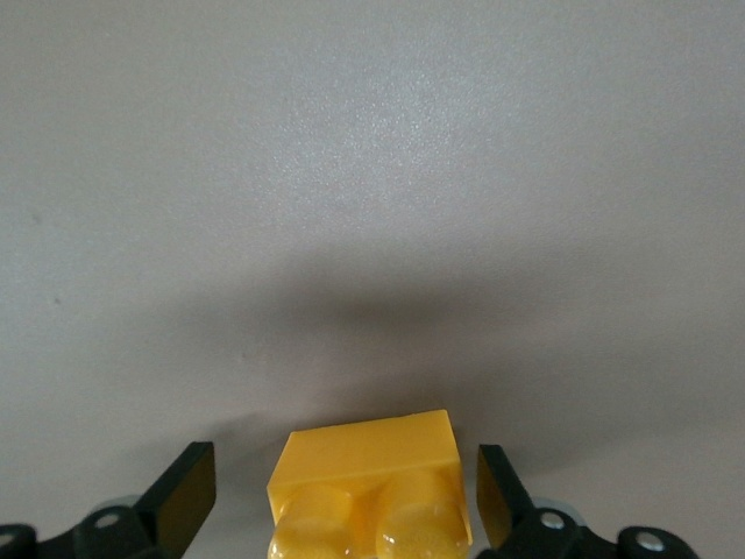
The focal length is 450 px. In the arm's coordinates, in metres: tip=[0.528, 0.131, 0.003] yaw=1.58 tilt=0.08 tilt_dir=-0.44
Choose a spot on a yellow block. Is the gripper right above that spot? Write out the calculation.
Yellow block: at (370, 487)
Going straight down, the gripper lands at: (347, 455)
Gap right in the picture: about 0.009 m
Gap up in the picture: about 0.002 m
Picture right, in the arm's axes = (cos(yaw), sin(yaw)) = (cos(1.58), sin(1.58)) = (-0.009, 1.000)
Picture up, in the arm's axes = (-sin(yaw), cos(yaw)) = (-1.000, -0.009)
Move = gap right * picture right + gap up * picture up = 0.009 * (-0.009, 1.000) + 0.002 * (-1.000, -0.009) = (-0.002, 0.009) m
New position = tip + move = (0.528, 0.131) + (-0.002, 0.009) = (0.526, 0.140) m
Length of the move = sqrt((-0.002)^2 + 0.009^2) = 0.009 m
Lined up (within 0.02 m)? 0.009 < 0.02, so yes
